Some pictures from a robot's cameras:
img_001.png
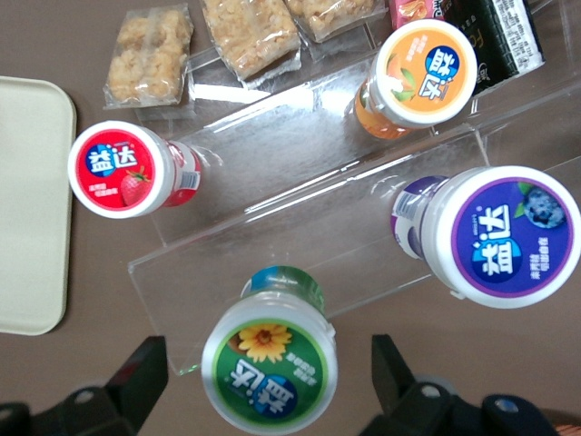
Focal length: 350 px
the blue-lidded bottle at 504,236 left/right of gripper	Right
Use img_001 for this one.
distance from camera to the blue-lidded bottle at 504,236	129 mm
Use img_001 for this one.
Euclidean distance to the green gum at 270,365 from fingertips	20 mm
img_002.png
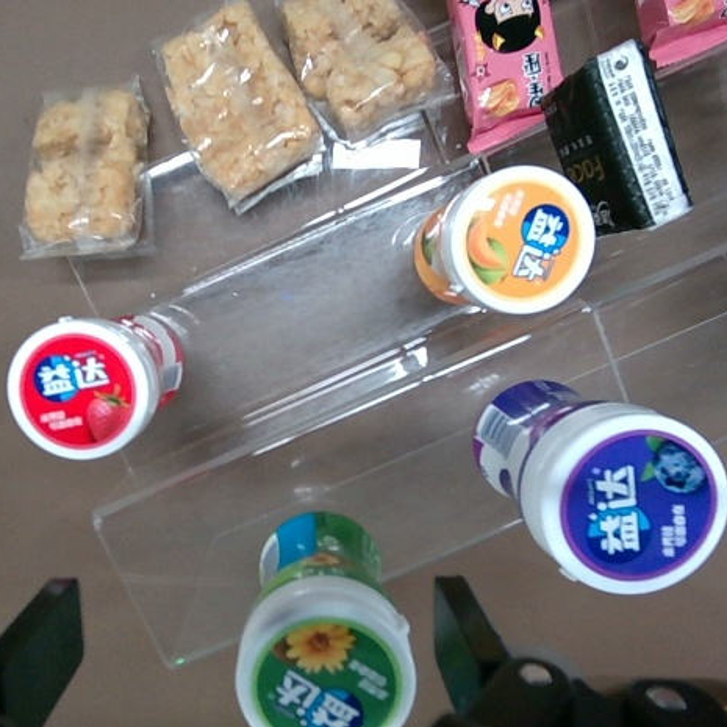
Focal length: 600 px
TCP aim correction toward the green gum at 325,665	Right: 17 mm, then down: 35 mm
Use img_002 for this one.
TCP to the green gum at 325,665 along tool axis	19 mm
